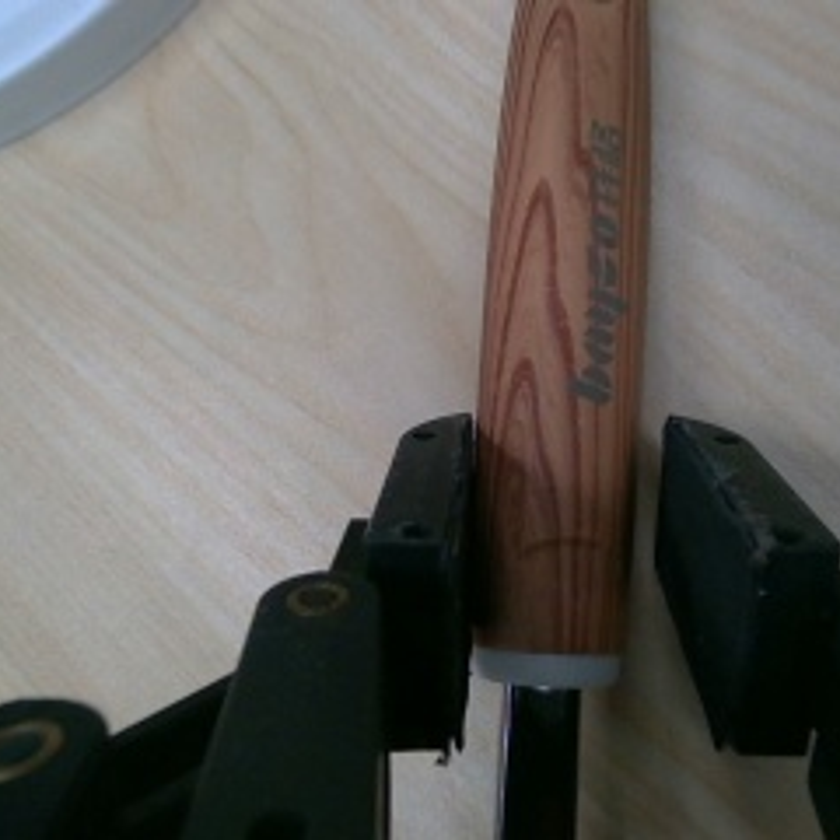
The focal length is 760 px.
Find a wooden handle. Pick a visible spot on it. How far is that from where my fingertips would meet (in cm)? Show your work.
Where the fingertips would meet: at (552, 464), depth ~ 11.2 cm
Wooden handle: at (568, 232), depth ~ 9.0 cm
Ahead = object depth - fingertip depth = 9.0 - 11.2 = -2.2 cm
Right of the fingertips ~ 0.0 cm
Down from the fingertips ~ -2.9 cm
Distance = sqrt(ahead**2 + right**2 + down**2) = sqrt((-2.2)**2 + 0.0**2 + (-2.9)**2) = 3.6 cm
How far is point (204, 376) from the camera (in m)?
0.13
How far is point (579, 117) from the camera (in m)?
0.09
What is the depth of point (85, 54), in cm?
13.4
